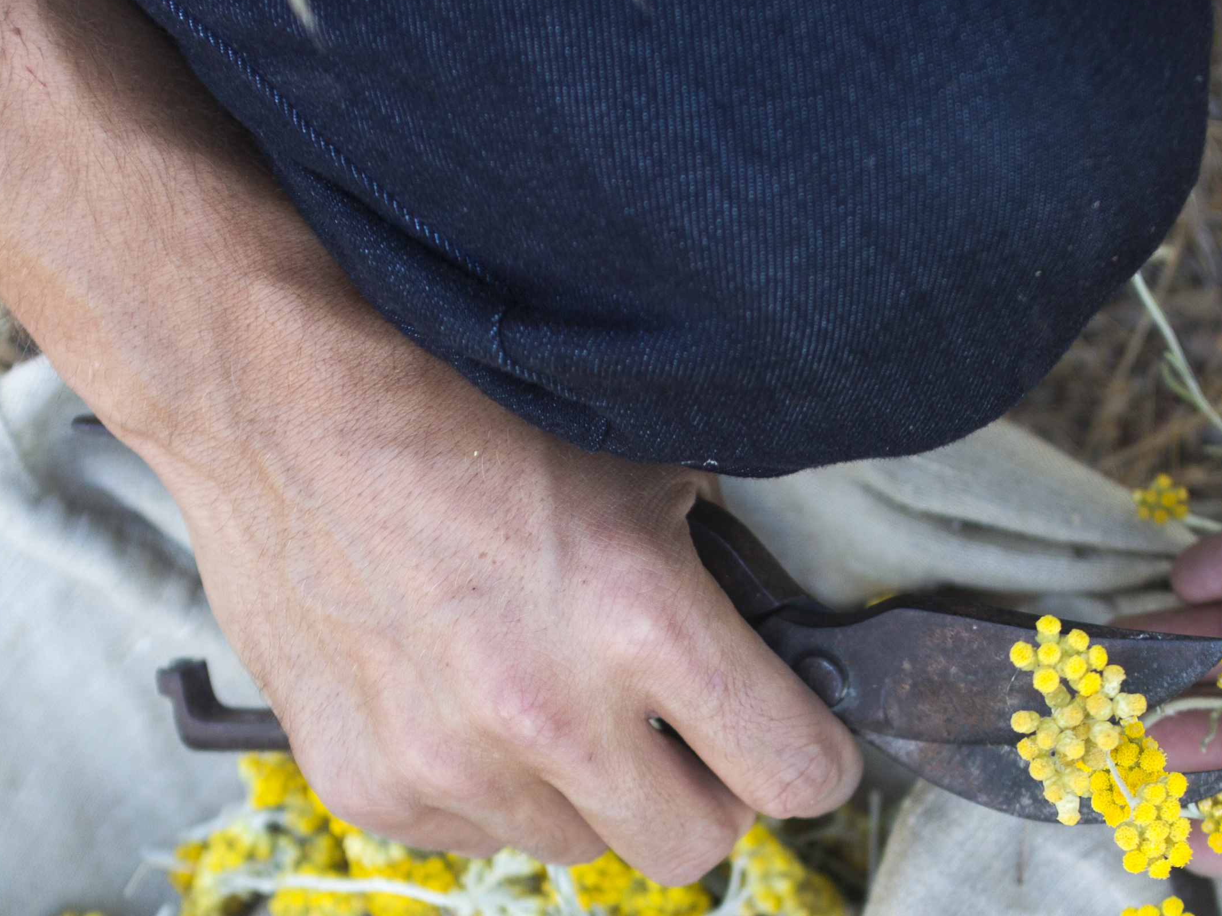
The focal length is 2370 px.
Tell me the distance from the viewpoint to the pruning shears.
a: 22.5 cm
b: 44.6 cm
b
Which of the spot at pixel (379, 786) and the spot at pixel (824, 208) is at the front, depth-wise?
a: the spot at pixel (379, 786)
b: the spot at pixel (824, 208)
b
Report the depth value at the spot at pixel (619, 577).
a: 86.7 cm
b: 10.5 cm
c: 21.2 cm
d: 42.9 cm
d
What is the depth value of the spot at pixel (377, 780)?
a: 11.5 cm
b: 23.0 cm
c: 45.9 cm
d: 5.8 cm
c
